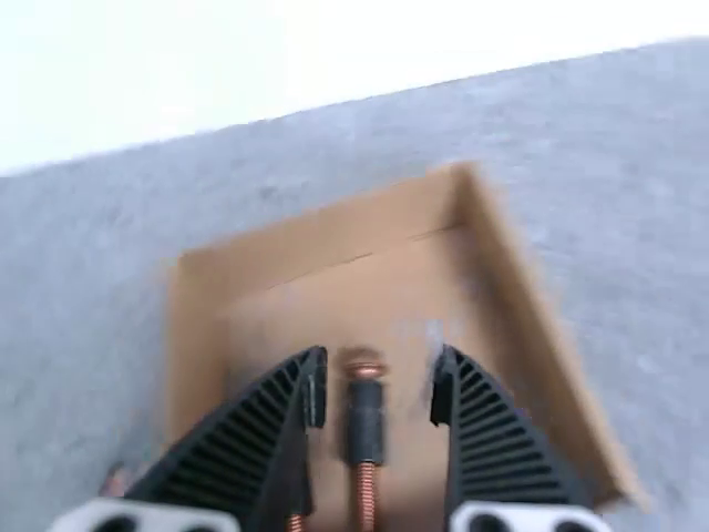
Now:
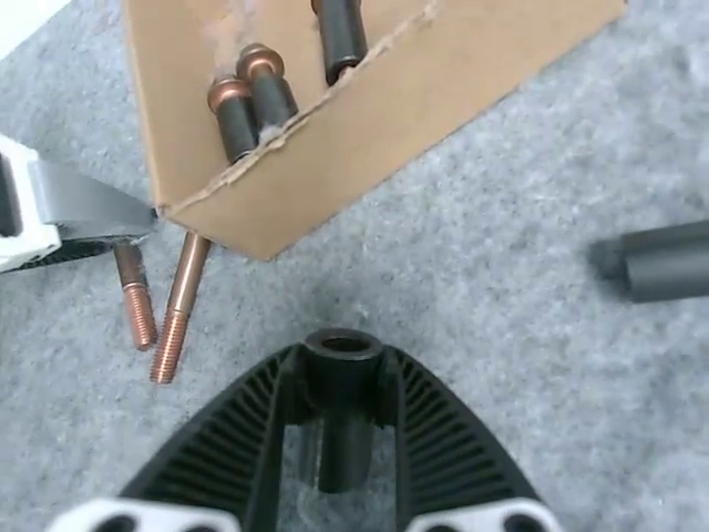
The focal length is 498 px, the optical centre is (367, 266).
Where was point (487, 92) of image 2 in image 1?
out of view
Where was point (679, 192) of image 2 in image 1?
out of view
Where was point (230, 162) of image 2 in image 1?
hidden
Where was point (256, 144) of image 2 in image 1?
hidden
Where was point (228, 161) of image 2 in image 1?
hidden
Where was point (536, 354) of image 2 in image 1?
out of view
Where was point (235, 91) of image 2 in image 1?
hidden
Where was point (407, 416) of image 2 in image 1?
on the gripper
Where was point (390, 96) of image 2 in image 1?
out of view
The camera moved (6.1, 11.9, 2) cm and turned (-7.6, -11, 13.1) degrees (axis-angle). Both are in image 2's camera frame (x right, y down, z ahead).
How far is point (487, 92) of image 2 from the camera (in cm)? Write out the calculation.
Same point in image 1: out of view, so can't triangulate
Estimated depth ≈ 16.3 cm
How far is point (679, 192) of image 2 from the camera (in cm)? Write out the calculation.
Same point in image 1: out of view, so can't triangulate
Estimated depth ≈ 13.2 cm
